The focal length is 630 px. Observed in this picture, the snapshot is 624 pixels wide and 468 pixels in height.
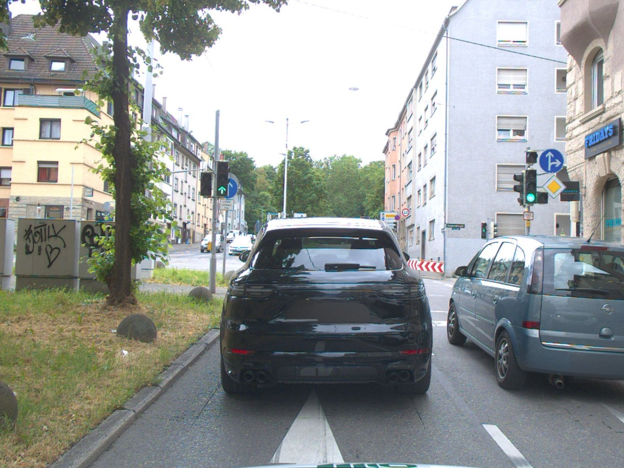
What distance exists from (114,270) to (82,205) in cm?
3927

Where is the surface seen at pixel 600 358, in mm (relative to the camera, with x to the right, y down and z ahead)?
(2791, 1147, 5996)

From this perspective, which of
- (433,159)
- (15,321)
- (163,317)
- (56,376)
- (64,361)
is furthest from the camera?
(433,159)

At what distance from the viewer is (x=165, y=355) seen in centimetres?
695

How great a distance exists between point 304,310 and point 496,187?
33.0 m

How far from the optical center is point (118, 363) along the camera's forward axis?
20.3 ft

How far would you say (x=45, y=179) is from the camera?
47.4m

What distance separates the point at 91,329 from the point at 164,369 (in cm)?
208

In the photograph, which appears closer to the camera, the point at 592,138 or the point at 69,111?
the point at 592,138

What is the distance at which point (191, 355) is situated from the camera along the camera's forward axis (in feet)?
24.6

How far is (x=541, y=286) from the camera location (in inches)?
243

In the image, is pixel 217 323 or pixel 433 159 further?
pixel 433 159

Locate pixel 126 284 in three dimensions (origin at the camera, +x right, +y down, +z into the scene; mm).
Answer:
(-2904, 751, 10018)

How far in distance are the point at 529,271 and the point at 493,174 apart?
3096 cm

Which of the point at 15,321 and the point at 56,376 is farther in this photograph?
the point at 15,321

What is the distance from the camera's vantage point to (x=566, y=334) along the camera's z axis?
6049 mm

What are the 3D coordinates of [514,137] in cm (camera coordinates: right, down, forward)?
(1174, -531, 3612)

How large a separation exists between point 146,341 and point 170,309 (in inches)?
109

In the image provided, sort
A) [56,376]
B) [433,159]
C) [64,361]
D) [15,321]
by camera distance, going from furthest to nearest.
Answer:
1. [433,159]
2. [15,321]
3. [64,361]
4. [56,376]

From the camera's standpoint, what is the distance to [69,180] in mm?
46850

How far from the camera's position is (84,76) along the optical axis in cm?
946

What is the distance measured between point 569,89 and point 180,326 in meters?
13.7

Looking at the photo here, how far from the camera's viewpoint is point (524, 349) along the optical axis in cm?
615
